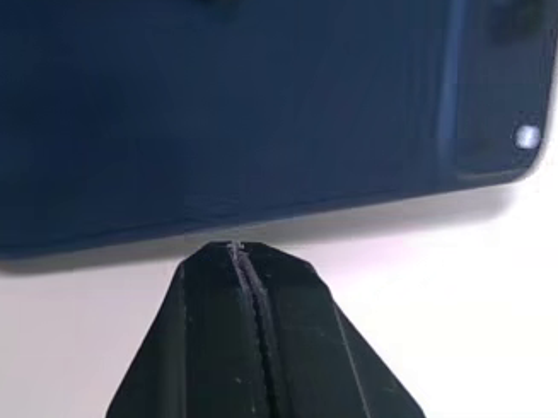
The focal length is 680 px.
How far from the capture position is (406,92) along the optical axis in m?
0.155

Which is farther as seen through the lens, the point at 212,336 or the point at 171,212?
the point at 171,212

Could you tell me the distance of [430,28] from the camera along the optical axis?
0.158 m

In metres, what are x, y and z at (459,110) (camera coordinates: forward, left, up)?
(0.167, -0.042, 0.023)

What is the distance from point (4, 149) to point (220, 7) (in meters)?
0.046

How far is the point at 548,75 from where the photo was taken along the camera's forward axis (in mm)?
186

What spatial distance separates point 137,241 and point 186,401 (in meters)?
0.062

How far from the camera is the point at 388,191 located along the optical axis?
15.6cm

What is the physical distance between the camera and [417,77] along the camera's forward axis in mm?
156

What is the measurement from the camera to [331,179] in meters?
0.144

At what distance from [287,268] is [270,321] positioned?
0.039ft

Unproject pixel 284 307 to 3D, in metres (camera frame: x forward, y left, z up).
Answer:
(0.074, 0.000, -0.011)

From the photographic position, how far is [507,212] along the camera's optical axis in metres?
0.194

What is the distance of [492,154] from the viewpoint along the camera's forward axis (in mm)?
176

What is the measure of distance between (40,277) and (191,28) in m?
0.052

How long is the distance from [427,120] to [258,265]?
0.090 m

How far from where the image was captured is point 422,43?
15.6 centimetres

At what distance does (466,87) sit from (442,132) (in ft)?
0.042

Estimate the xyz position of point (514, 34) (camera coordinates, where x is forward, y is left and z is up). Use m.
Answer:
(0.175, -0.057, 0.043)
